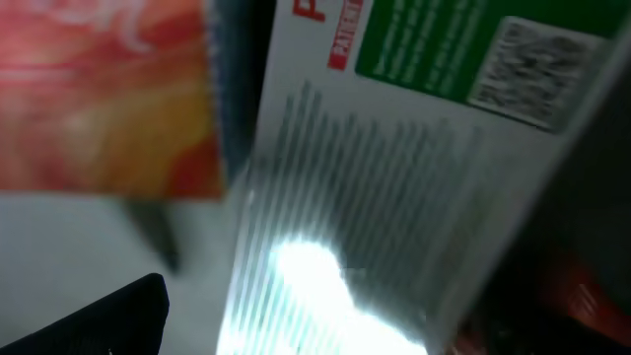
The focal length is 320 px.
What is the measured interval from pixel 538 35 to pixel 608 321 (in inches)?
3.66

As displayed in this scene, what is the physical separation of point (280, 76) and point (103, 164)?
30mm

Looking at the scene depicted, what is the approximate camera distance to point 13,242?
97mm

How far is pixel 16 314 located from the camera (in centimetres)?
11.3

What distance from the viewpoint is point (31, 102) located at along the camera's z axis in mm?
44

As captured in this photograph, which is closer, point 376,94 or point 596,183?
point 376,94

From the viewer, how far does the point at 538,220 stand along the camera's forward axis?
0.268 feet

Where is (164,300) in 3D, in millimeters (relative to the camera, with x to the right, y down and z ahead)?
(-49, 39, 101)

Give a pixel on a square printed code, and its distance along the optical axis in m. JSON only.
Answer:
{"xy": [528, 69], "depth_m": 0.045}

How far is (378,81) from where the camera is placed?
0.05 meters

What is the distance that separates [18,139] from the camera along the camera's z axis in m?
0.05

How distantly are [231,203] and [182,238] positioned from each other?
21 millimetres

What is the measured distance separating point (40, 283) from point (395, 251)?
4.63 inches

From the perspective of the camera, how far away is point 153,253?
9.7 centimetres

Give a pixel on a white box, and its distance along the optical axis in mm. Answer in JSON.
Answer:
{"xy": [394, 197], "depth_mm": 56}

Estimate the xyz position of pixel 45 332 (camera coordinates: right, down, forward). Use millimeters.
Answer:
(-53, 30, 61)

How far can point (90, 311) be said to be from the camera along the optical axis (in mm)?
70

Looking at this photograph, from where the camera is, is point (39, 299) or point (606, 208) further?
point (39, 299)

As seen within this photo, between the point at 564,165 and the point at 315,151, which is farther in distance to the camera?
the point at 564,165

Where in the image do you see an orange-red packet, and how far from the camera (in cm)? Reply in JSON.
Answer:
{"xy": [100, 90], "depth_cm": 4.3}
